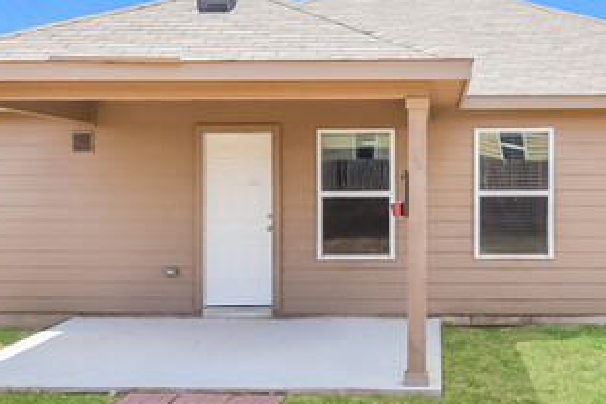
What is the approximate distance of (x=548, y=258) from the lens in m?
6.74

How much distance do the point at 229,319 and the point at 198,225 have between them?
1074mm

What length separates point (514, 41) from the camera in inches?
310

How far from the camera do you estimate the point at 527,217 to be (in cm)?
676

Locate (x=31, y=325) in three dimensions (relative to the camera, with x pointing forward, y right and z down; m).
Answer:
(7.72, -2.91, 1.32)

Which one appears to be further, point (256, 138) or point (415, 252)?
point (256, 138)

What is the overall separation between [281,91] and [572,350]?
353 cm

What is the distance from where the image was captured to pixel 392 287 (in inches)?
278

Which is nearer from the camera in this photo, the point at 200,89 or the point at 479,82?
the point at 200,89

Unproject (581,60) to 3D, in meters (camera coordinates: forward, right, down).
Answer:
(7.17, 3.28, -1.66)

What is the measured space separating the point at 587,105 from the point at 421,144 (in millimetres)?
2608

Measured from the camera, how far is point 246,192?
23.9 ft

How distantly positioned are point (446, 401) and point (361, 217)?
2.75 meters

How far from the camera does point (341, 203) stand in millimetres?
7091

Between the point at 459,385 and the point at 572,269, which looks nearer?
the point at 459,385

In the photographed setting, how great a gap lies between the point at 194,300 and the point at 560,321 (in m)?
3.97

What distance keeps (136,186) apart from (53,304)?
1.60m

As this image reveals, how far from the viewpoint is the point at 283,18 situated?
5.74 meters

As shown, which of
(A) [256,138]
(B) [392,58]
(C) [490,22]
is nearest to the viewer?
(B) [392,58]

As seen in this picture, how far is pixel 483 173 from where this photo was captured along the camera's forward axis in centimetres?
681

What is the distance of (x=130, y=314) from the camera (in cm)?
757

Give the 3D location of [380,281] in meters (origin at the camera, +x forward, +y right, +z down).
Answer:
(7.07, 0.86, 0.85)

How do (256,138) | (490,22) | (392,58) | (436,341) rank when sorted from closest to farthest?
(392,58) → (436,341) → (256,138) → (490,22)
